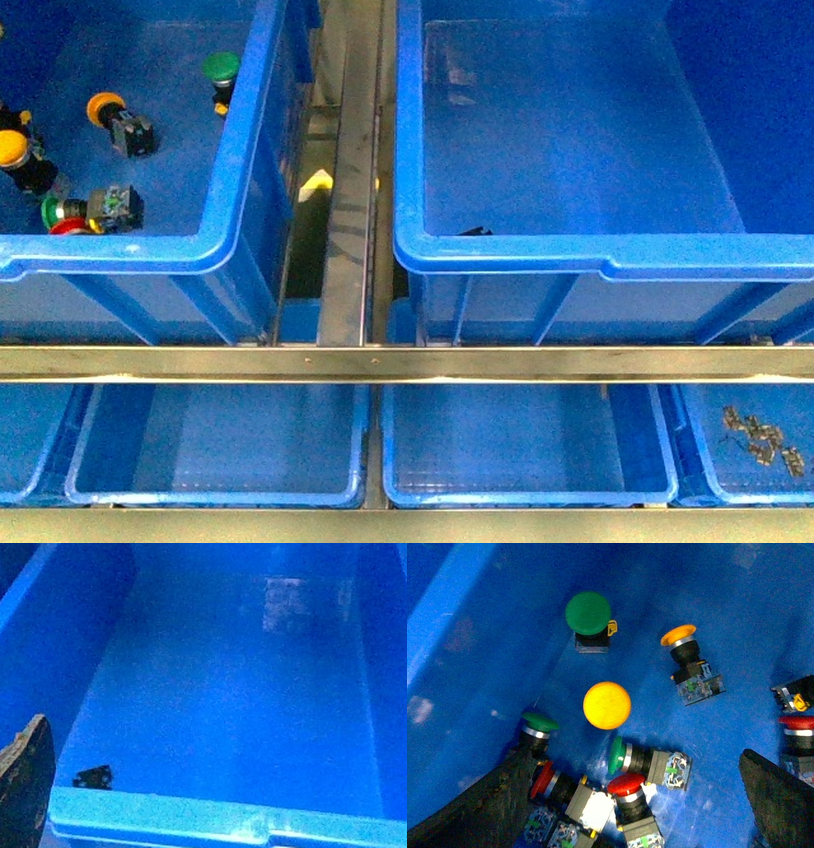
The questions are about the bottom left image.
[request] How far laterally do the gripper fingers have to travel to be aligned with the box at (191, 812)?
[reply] 2.2 cm to the left
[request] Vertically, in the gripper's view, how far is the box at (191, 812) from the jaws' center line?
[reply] 15.0 cm down
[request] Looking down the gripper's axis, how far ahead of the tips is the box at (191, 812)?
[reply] roughly 10.8 cm
